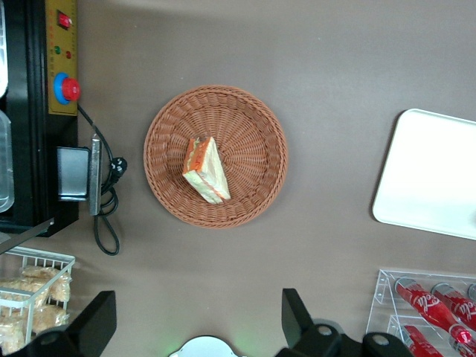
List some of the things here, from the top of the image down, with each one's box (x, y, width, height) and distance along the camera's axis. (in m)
1. black machine: [0, 0, 79, 236], 0.475 m
2. brown wicker basket: [144, 86, 144, 142], 0.621 m
3. white tray: [373, 109, 103, 130], 0.664 m
4. clear plastic bin: [0, 111, 14, 102], 0.494 m
5. packaged bread: [182, 137, 49, 67], 0.514 m
6. packaged bread: [22, 266, 49, 36], 0.632 m
7. clear plastic bin: [366, 270, 110, 87], 0.724 m
8. red soda bottle: [395, 277, 77, 66], 0.611 m
9. packaged bread: [0, 277, 49, 38], 0.603 m
10. red soda bottle: [431, 283, 45, 47], 0.640 m
11. packaged bread: [32, 305, 37, 29], 0.624 m

